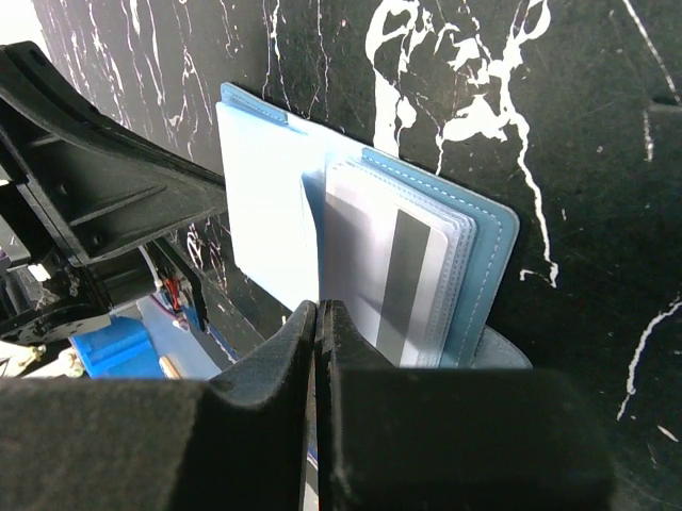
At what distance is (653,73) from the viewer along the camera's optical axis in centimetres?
7.7

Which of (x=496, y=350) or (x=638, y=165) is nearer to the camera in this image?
(x=638, y=165)

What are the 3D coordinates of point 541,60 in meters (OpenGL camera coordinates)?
(0.044, 0.044, -0.091)

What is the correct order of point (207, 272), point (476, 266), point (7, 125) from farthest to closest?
point (207, 272) → point (7, 125) → point (476, 266)

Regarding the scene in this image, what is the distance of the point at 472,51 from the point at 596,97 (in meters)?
0.032

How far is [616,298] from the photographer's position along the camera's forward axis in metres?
0.098

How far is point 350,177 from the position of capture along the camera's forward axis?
0.456ft

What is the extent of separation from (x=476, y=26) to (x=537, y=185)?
0.134ft

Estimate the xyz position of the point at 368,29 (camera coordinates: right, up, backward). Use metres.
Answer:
(0.008, 0.069, -0.124)

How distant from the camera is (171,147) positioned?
296 millimetres

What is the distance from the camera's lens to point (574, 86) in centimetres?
8.8

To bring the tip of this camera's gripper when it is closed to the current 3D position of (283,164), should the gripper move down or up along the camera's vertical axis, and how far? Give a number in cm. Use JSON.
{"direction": "up", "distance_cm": 5.5}

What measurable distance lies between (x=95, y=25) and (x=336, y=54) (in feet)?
0.966

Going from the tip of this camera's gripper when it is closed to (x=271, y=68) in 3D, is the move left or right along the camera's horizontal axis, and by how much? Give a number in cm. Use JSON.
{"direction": "left", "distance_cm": 2.0}

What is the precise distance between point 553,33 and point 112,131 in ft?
0.657

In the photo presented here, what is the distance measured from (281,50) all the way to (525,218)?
4.37 inches

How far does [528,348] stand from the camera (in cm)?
12.3

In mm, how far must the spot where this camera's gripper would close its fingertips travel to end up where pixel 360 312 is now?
21

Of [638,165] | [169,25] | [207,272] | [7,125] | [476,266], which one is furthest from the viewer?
[207,272]

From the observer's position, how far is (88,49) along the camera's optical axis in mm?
367

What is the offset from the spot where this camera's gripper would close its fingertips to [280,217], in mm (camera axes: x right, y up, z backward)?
(-19, 35, -35)

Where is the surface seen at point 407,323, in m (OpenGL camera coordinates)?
(0.022, -0.022, -0.143)

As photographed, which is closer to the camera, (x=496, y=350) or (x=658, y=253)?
(x=658, y=253)

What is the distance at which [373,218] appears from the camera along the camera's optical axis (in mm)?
137

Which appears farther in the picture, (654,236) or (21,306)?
(21,306)

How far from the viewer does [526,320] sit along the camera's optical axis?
119mm

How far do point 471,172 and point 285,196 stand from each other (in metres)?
0.085
